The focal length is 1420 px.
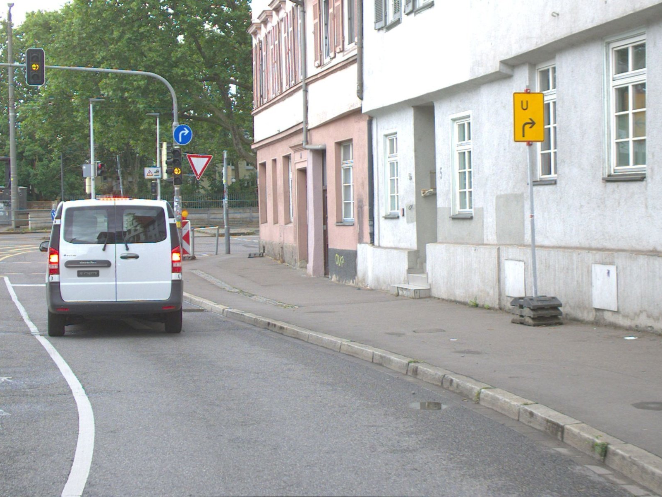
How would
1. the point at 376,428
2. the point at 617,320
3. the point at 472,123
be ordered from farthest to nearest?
the point at 472,123 → the point at 617,320 → the point at 376,428

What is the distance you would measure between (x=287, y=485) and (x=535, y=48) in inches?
481

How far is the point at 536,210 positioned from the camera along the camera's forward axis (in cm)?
2002

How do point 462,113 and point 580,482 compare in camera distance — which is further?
point 462,113

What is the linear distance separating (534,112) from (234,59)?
167 feet

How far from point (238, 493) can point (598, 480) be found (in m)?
2.19

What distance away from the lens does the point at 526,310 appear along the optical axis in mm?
20267

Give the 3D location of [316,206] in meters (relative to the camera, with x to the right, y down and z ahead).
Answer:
(-0.36, -1.08, 36.15)

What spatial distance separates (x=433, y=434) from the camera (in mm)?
10410

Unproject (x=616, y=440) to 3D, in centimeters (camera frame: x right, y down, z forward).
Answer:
(186, 124, 930)

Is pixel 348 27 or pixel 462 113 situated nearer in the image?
pixel 462 113

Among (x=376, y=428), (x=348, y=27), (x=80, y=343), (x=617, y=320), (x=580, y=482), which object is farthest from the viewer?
(x=348, y=27)

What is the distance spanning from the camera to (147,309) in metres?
18.7

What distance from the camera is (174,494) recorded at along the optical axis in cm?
810

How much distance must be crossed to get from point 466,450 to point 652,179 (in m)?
7.79

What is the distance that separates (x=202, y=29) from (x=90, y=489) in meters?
58.4

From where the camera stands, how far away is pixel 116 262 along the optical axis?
61.3 ft

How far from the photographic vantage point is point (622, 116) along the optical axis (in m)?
17.3

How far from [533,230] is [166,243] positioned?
5.25 metres

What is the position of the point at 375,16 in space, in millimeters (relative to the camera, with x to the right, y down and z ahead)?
(897, -4616, 28396)

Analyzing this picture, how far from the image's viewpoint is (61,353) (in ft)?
55.3

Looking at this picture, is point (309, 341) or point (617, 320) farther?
point (309, 341)

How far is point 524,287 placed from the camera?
20.3m
